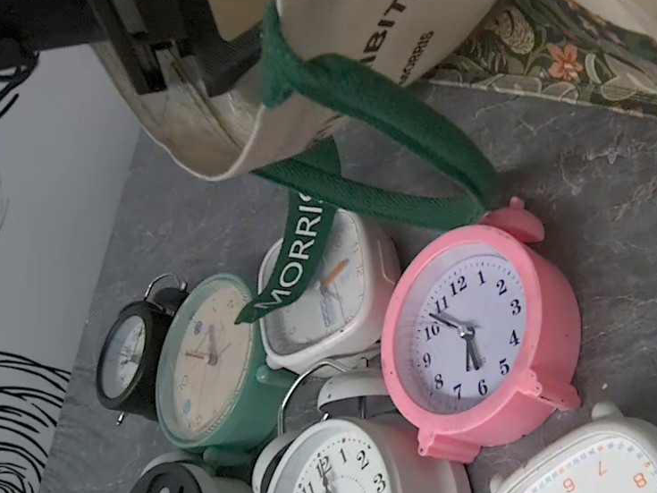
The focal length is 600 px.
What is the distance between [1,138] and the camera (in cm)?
80.1

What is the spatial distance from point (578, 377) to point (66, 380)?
0.68 metres

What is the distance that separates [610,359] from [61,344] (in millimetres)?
696

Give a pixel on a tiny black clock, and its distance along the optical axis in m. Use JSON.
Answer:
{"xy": [131, 355], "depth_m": 0.546}

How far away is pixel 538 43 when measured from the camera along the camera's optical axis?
34.7cm

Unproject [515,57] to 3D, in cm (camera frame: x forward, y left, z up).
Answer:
(36.8, -11.6, 10.8)

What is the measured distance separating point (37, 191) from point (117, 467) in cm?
34.2

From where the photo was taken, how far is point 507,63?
0.38 metres

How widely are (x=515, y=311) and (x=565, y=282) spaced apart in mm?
31

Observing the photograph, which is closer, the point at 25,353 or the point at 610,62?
the point at 610,62

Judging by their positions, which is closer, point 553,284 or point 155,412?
point 553,284

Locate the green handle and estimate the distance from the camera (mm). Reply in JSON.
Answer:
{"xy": [376, 109], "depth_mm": 236}

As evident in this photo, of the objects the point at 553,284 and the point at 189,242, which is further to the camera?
the point at 189,242

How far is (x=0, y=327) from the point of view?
0.78 meters

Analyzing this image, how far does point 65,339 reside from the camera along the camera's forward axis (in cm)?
81.1

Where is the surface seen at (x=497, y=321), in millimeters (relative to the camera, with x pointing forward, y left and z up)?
(296, -86, -35)

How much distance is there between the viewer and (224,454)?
44.2cm

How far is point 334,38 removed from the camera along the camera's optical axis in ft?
0.74

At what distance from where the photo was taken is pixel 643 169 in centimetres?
28.7
